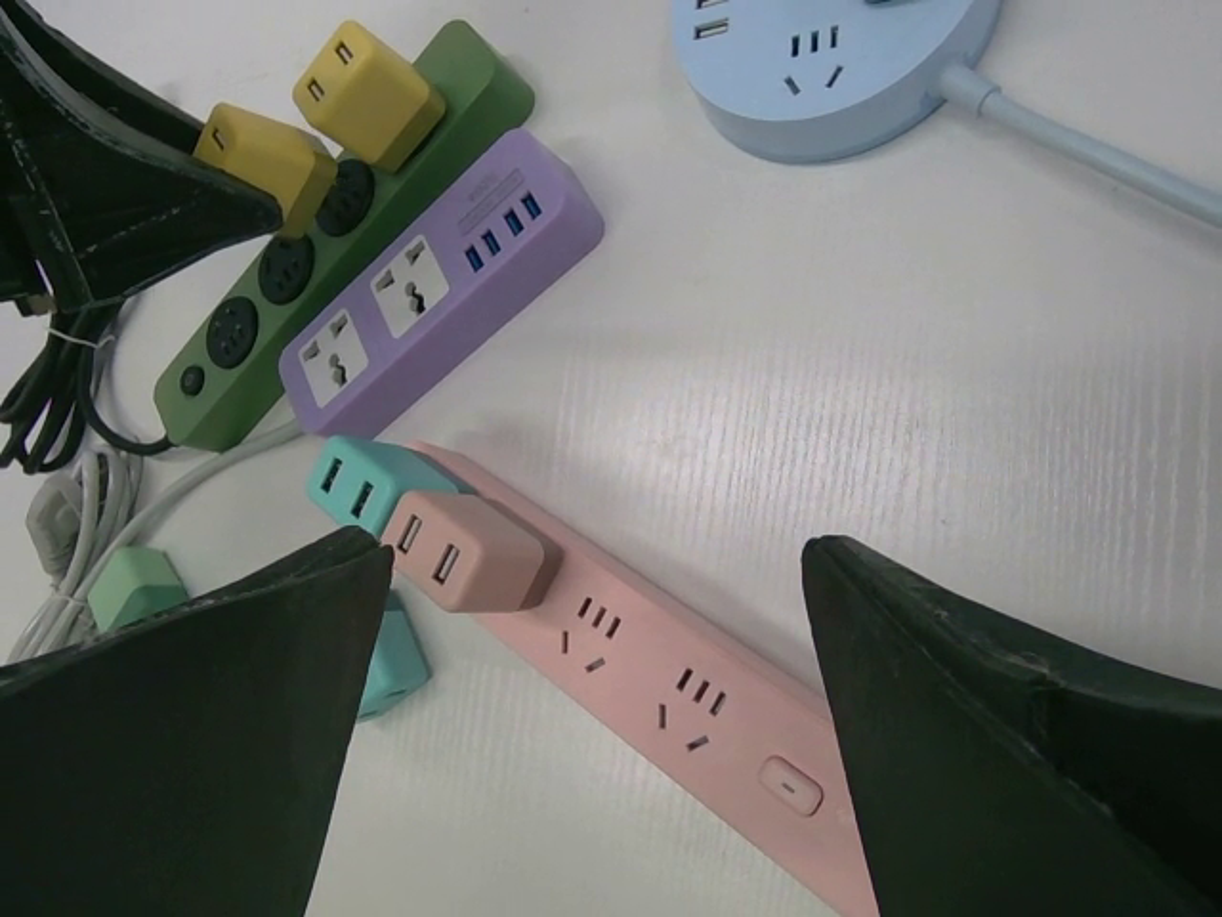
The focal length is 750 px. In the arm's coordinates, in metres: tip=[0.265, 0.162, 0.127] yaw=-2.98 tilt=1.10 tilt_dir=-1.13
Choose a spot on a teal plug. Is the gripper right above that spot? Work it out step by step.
Teal plug: pixel (358, 482)
Where the gripper would land: (768, 558)
Error right in the image ≈ -0.117 m
Error up in the image ≈ 0.023 m
Image right, in the arm's axes = (cos(yaw), sin(yaw)) = (cos(-2.98), sin(-2.98)) = (-0.987, -0.161)
Image up, in the arm's axes = (-sin(yaw), cos(yaw)) = (0.161, -0.987)
Move = error right × image right + error up × image up = -0.117 × (-0.987, -0.161) + 0.023 × (0.161, -0.987) = (0.119, -0.004) m
New position = tip + move = (0.265, 0.162) + (0.119, -0.004) = (0.384, 0.158) m
Length of the move = √(0.119² + (-0.004)²) = 0.119 m
Lined up (within 0.02 m)? 0.119 ≥ 0.02, so no
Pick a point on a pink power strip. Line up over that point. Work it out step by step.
Pink power strip: pixel (739, 734)
Where the gripper would land: (768, 558)
Error right in the image ≈ -0.002 m
Error up in the image ≈ -0.053 m
Image right, in the arm's axes = (cos(yaw), sin(yaw)) = (cos(-2.98), sin(-2.98)) = (-0.987, -0.161)
Image up, in the arm's axes = (-sin(yaw), cos(yaw)) = (0.161, -0.987)
Move = error right × image right + error up × image up = -0.002 × (-0.987, -0.161) + (-0.053) × (0.161, -0.987) = (-0.007, 0.053) m
New position = tip + move = (0.265, 0.162) + (-0.007, 0.053) = (0.258, 0.215) m
Length of the move = √((-0.007)² + 0.053²) = 0.053 m
Already lined up (within 0.02 m)? 0.053 ≥ 0.02, so no
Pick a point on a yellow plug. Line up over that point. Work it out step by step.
Yellow plug: pixel (363, 96)
Where the gripper would land: (768, 558)
Error right in the image ≈ -0.134 m
Error up in the image ≈ 0.175 m
Image right, in the arm's axes = (cos(yaw), sin(yaw)) = (cos(-2.98), sin(-2.98)) = (-0.987, -0.161)
Image up, in the arm's axes = (-sin(yaw), cos(yaw)) = (0.161, -0.987)
Move = error right × image right + error up × image up = -0.134 × (-0.987, -0.161) + 0.175 × (0.161, -0.987) = (0.160, -0.151) m
New position = tip + move = (0.265, 0.162) + (0.160, -0.151) = (0.425, 0.011) m
Length of the move = √(0.160² + (-0.151)²) = 0.220 m
Already lined up (within 0.02 m)? 0.220 ≥ 0.02, so no
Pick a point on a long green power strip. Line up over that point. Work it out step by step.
Long green power strip: pixel (210, 405)
Where the gripper would land: (768, 558)
Error right in the image ≈ -0.268 m
Error up in the image ≈ 0.074 m
Image right, in the arm's axes = (cos(yaw), sin(yaw)) = (cos(-2.98), sin(-2.98)) = (-0.987, -0.161)
Image up, in the arm's axes = (-sin(yaw), cos(yaw)) = (0.161, -0.987)
Move = error right × image right + error up × image up = -0.268 × (-0.987, -0.161) + 0.074 × (0.161, -0.987) = (0.276, -0.030) m
New position = tip + move = (0.265, 0.162) + (0.276, -0.030) = (0.541, 0.132) m
Length of the move = √(0.276² + (-0.030)²) = 0.278 m
Already lined up (within 0.02 m)? 0.278 ≥ 0.02, so no
